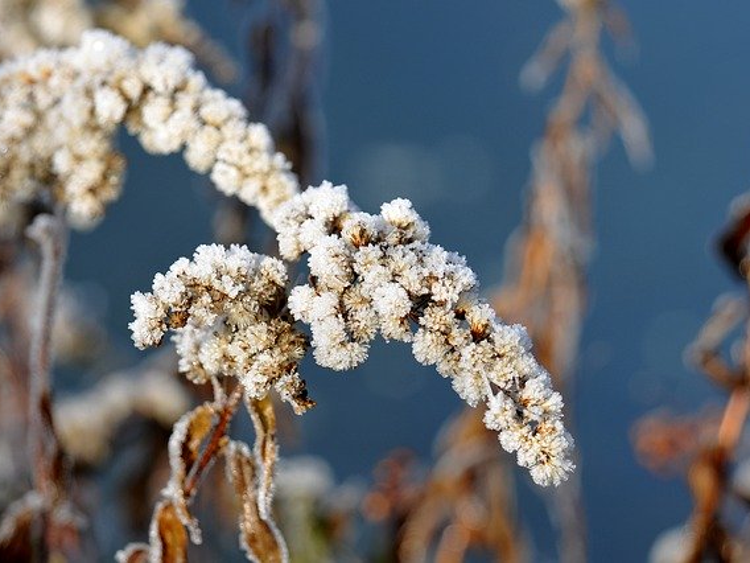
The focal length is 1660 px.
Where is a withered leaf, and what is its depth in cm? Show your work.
Pixel: (186, 460)
Opposite edges: (192, 541), (194, 409)
Size in the image = sqrt((194 - 192)^2 + (541 - 409)^2) = 132 px
Actual size ≈ 2.4 cm
Distance = focal length * actual size / size in the image = 1660 * 2.4 / 132 = 30.2 cm
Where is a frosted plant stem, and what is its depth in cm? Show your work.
Pixel: (42, 352)
Opposite edges: (42, 494), (48, 217)
Size in the image = sqrt((48 - 42)^2 + (494 - 217)^2) = 277 px
Actual size ≈ 5.8 cm
Distance = focal length * actual size / size in the image = 1660 * 5.8 / 277 = 34.8 cm
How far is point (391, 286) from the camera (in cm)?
26.6
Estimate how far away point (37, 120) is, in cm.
34.9
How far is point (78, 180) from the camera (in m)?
0.342
